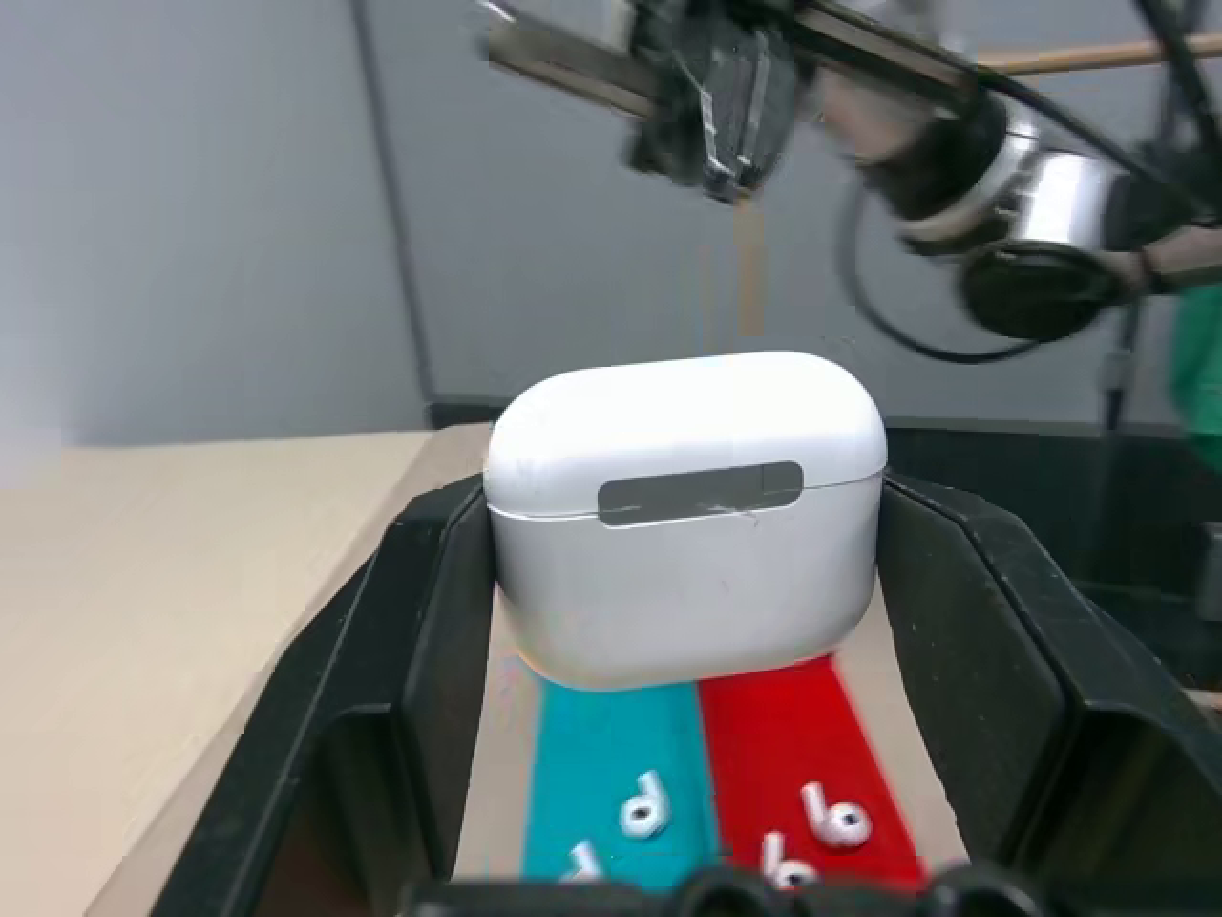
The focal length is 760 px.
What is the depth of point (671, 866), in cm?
27.3
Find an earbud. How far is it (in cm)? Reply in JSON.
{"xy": [842, 826], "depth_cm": 27.5}
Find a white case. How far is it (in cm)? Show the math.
Position in the image: (625, 597)
Opposite edges: (494, 540), (878, 500)
Apparent size = √((878 - 494)² + (540 - 500)²) = 386 px
Physical size ≈ 4.7 cm
Distance from the camera = focal length × physical size / apparent size = 760 × 4.7 / 386 = 9.3 cm
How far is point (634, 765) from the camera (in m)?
0.317
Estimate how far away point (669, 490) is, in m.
0.087
